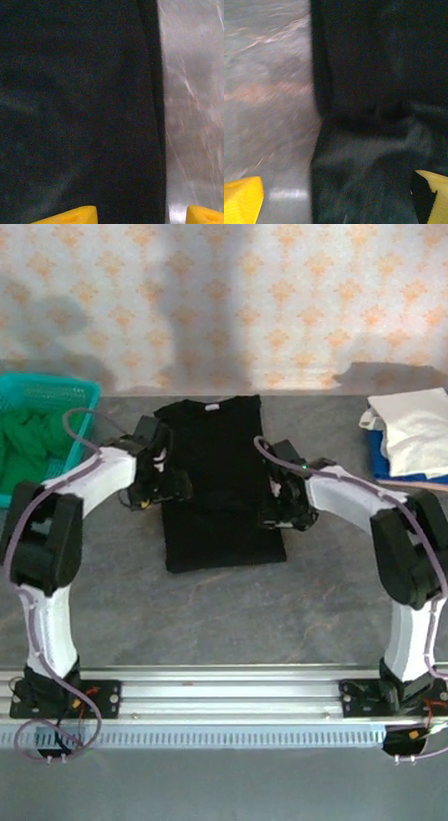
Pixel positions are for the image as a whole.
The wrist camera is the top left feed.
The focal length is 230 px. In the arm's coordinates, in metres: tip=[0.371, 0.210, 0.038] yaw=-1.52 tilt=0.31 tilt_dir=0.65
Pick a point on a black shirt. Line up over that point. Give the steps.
Black shirt: at (56, 107)
Spot straight below the gripper: (148, 195)
Offset right in the picture ≈ -0.043 m
Offset up in the picture ≈ 0.041 m
Picture right, in the arm's axes = (cos(yaw), sin(yaw)) = (cos(-1.52), sin(-1.52)) = (0.051, -0.999)
Picture up, in the arm's axes = (-sin(yaw), cos(yaw)) = (0.999, 0.051)
Move = offset right × picture right + offset up × picture up = -0.043 × (0.051, -0.999) + 0.041 × (0.999, 0.051) = (0.039, 0.045) m
Goal = tip + move = (0.371, 0.210) + (0.039, 0.045) = (0.410, 0.255) m
Length of the move = √(0.039² + 0.045²) = 0.060 m
Lined up before moving (within 0.02 m)? 0.060 ≥ 0.02, so no
